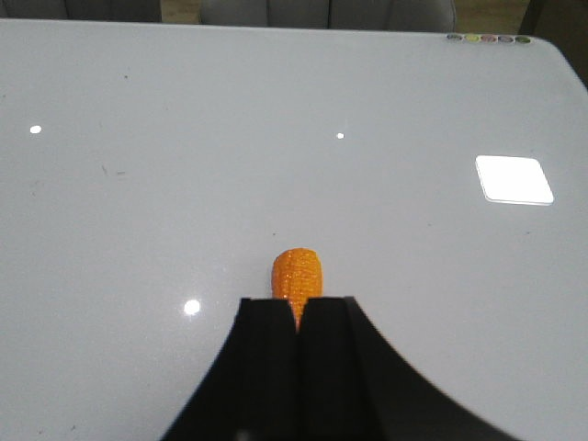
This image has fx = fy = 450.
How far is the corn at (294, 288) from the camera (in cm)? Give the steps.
True size ≈ 4.1 cm
Edges: (272, 288), (322, 288)
Size in the image = 322 - 272 = 50 px
Depth = focal length * true size / size in the image = 450 * 4.1 / 50 = 36.9 cm
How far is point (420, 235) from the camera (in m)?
0.468
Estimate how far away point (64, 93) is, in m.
0.640
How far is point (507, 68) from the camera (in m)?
0.712
